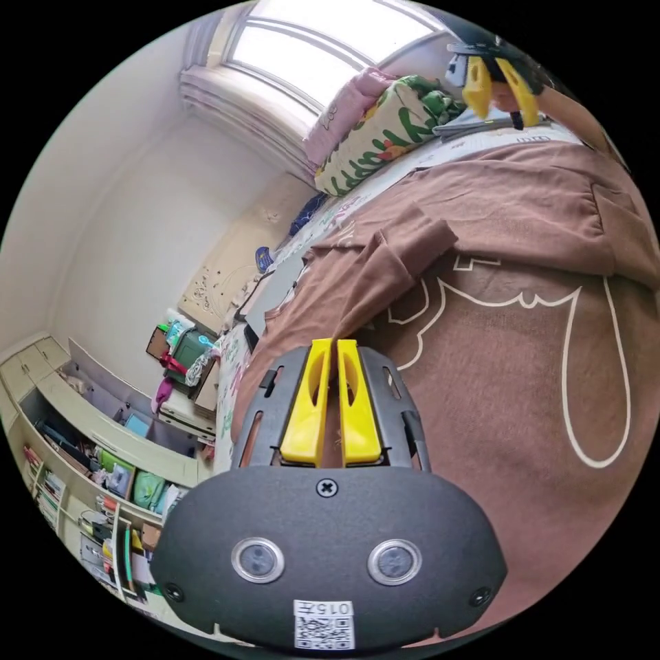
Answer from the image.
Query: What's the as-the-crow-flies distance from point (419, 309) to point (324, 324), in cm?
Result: Approximately 15.4 cm.
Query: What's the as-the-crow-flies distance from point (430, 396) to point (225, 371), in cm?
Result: Approximately 101.3 cm.
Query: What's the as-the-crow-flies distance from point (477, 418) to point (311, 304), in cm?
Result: Approximately 31.2 cm.
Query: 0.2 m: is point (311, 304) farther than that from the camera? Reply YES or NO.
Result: YES
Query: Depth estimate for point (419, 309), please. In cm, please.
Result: Approximately 16.7 cm.
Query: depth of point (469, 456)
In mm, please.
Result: That's 81 mm.
